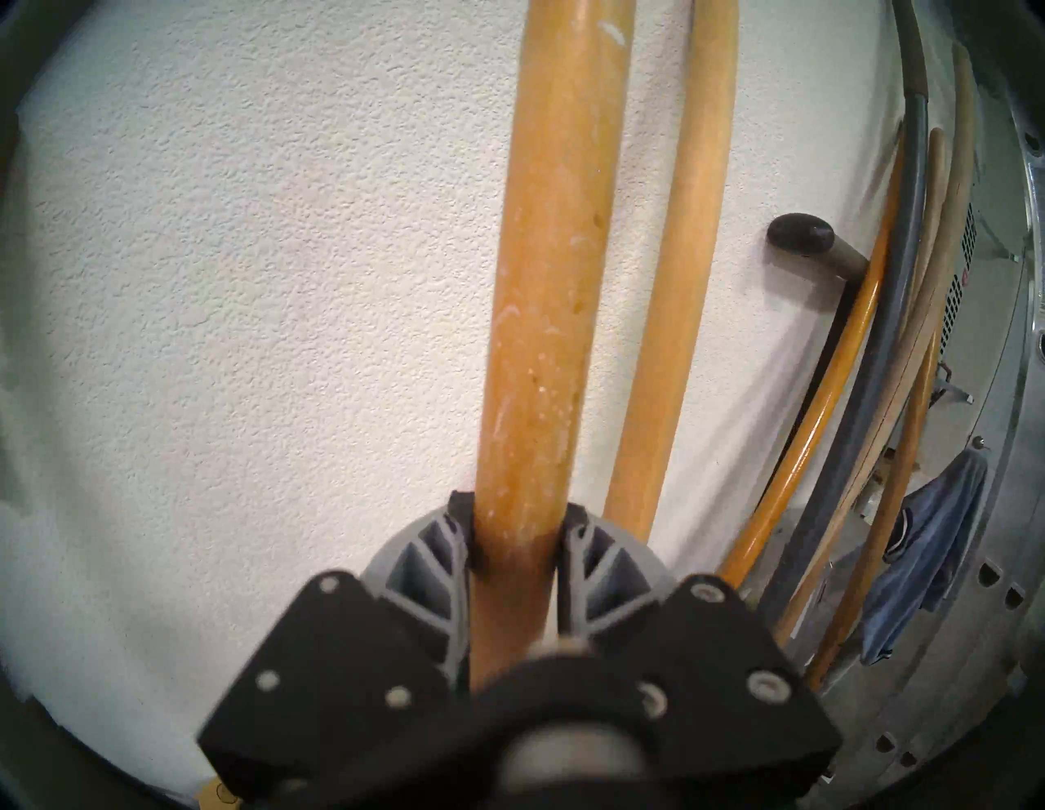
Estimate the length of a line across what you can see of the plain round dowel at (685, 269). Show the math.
True span ≈ 2.8 cm
Endpoints: (658, 265), (708, 274)
Span in pixels = √((708 - 658)² + (274 - 265)²) = 51 px
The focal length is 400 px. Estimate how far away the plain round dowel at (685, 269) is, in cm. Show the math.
Distance = focal length · true span / span in pixels = 400 · 2.8 / 51 = 22.0 cm
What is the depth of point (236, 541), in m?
0.233
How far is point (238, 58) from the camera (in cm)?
13.5
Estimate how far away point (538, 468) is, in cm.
9.0
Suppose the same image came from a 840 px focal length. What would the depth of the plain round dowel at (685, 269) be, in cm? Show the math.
Distance = focal length · true span / span in pixels = 840 · 2.8 / 51 = 46.1 cm
